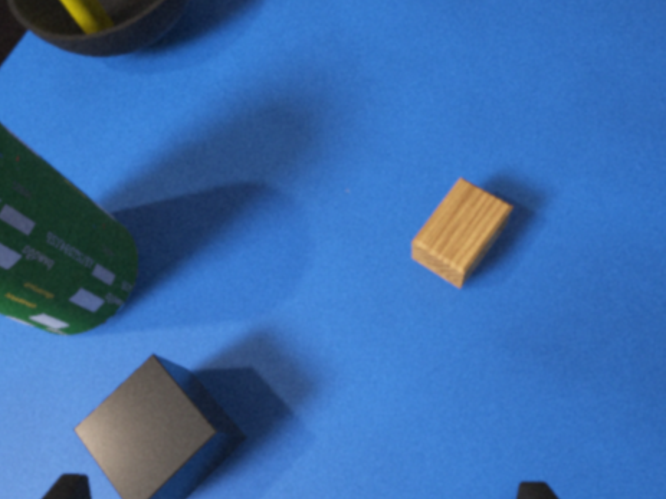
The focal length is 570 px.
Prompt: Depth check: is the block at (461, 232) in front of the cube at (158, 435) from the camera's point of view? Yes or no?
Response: no

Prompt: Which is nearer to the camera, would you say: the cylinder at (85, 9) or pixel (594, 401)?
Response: pixel (594, 401)

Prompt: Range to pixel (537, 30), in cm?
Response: roughly 30.7 centimetres

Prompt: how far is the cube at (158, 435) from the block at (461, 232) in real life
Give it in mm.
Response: roughly 148 millimetres

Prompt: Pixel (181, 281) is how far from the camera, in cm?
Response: roughly 28.2 centimetres

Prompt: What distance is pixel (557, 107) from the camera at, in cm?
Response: roughly 28.9 centimetres

